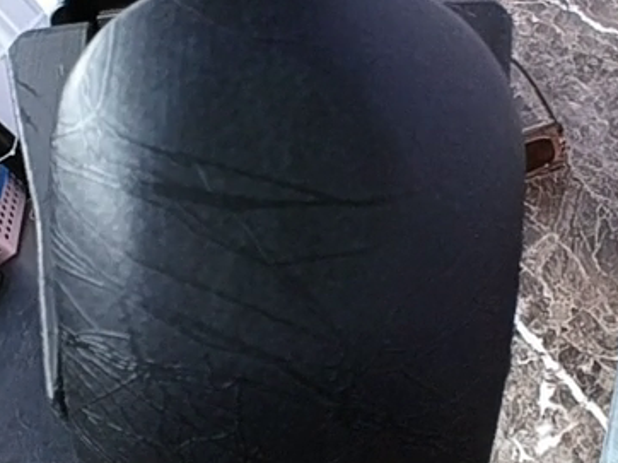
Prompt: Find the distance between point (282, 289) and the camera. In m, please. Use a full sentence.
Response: Seen from the camera, point (282, 289) lies at a depth of 0.066 meters.

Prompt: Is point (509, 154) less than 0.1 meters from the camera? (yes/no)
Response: Yes.

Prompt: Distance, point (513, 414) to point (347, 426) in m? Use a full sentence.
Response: The vector from point (513, 414) to point (347, 426) has a length of 0.285 meters.

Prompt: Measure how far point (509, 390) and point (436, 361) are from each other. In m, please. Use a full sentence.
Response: Going straight from point (509, 390) to point (436, 361) covers 0.288 meters.

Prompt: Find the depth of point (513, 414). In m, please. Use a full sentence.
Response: The camera is separated from point (513, 414) by 0.320 meters.

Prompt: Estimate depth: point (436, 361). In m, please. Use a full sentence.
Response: From the lens, point (436, 361) is about 0.073 meters away.

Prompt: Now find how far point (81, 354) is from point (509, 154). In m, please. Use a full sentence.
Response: The 3D distance between point (509, 154) and point (81, 354) comes to 0.059 meters.

